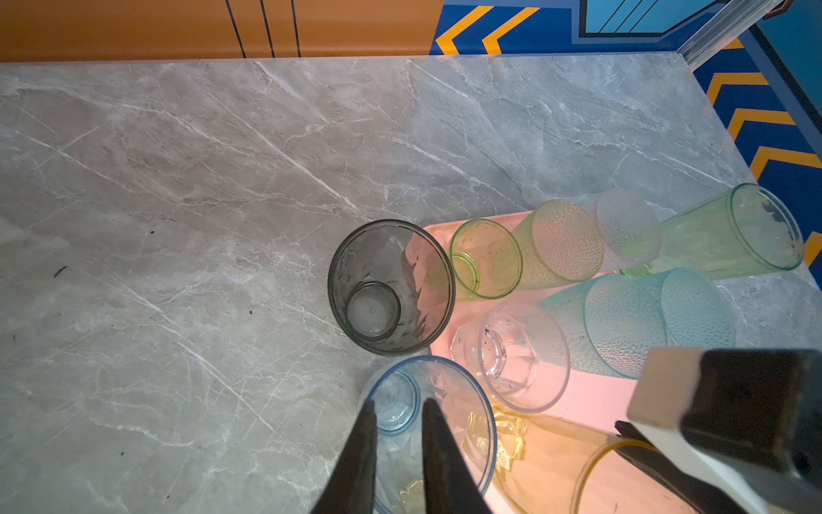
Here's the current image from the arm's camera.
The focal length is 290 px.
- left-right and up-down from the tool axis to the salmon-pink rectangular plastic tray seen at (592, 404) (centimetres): 21.9 to the right; 20.8 down
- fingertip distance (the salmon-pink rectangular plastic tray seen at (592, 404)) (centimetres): 34.1
